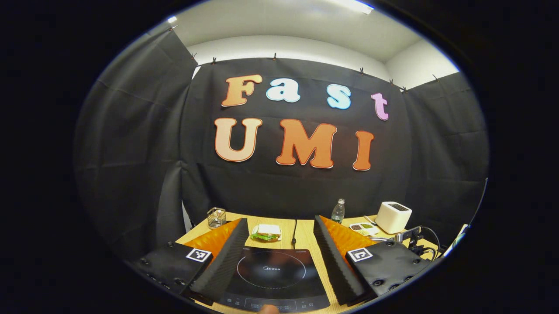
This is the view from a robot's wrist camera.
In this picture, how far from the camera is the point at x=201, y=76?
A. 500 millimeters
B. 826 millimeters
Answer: B
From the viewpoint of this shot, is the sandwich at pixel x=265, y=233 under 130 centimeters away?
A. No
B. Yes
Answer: B
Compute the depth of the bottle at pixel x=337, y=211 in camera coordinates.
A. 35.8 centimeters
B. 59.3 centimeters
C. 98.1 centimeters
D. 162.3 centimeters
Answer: B
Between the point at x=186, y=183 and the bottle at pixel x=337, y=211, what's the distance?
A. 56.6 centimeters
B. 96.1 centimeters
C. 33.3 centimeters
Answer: B
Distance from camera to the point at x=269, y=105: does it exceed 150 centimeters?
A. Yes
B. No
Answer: B
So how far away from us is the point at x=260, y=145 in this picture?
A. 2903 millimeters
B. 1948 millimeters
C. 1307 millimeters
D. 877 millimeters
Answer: D
